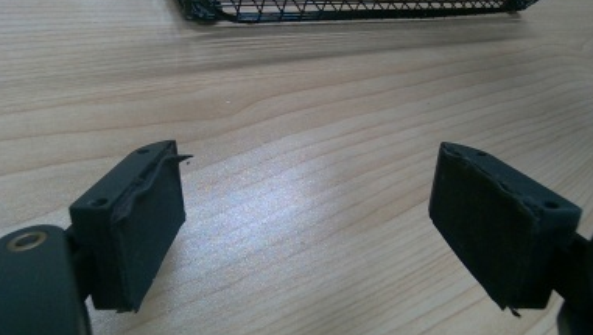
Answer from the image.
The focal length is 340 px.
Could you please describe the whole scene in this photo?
Two dark gripper fingers reach in from the left and right edges over a light wood-grain surface. The area between them is empty. At the top of the view, the edge of a black wire mesh object, possibly a basket or tray, is partly visible.

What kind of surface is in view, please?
A light wood-grain surface

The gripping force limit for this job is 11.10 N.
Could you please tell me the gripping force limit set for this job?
11.10 N

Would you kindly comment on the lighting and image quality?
The image is a little soft and grainy, with a pale, bluish glare reflecting near the middle.

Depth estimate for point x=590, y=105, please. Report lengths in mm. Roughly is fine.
272 millimetres

